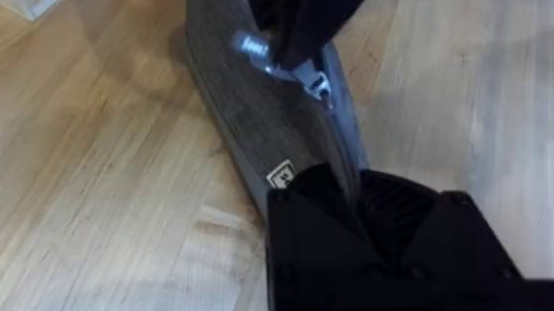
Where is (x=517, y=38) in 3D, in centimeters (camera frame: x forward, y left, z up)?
(38.2, -24.7, 12.0)

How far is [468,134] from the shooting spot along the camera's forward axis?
0.321 meters

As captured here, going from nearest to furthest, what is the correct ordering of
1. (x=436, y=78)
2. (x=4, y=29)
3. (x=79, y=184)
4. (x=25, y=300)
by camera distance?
(x=25, y=300), (x=79, y=184), (x=4, y=29), (x=436, y=78)

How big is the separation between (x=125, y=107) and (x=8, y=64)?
97 millimetres

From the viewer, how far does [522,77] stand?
360 millimetres

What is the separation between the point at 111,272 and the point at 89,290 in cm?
1.6

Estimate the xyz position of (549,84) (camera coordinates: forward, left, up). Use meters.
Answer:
(0.363, -0.264, 0.069)

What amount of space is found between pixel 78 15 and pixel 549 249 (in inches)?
16.74

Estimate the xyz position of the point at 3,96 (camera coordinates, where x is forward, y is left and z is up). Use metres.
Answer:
(0.256, 0.202, 0.044)

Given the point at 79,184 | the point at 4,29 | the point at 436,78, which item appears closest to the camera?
the point at 79,184

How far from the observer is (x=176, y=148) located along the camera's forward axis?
0.265 metres

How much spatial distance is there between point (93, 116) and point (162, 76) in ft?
0.203

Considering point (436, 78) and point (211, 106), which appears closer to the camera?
point (211, 106)

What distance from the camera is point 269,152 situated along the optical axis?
21.2cm

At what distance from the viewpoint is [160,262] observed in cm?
23.1

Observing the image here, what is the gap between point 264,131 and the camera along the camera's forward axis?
8.29 inches

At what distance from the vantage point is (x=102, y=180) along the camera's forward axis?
0.803 feet

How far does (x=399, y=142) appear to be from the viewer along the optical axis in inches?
11.97

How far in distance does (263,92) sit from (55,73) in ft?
0.585

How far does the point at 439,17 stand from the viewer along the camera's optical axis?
14.76 inches

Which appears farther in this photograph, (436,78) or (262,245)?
(436,78)

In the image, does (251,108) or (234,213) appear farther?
(234,213)

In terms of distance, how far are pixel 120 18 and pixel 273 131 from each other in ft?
0.637
